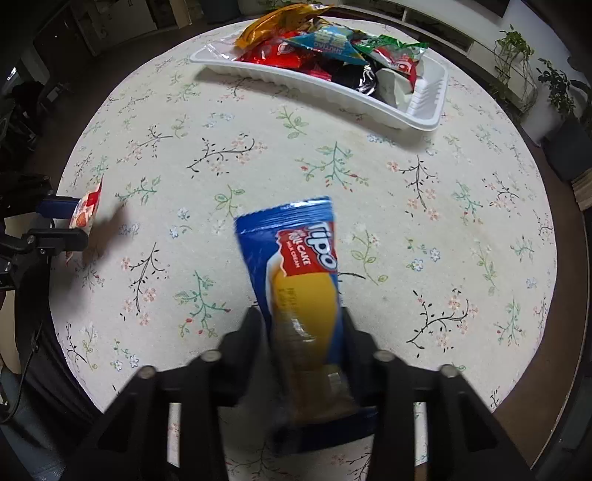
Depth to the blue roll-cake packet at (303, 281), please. approx. 10.2cm
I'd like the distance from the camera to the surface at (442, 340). approx. 11.9cm
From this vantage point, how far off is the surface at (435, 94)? approx. 15.0cm
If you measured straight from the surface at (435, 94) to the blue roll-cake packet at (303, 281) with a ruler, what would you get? approx. 22.5cm
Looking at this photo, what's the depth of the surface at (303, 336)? approx. 9.0cm
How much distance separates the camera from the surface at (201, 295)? approx. 12.8cm
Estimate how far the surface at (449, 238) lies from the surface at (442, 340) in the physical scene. approx. 7.2cm
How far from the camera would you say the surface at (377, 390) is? approx. 6.1cm
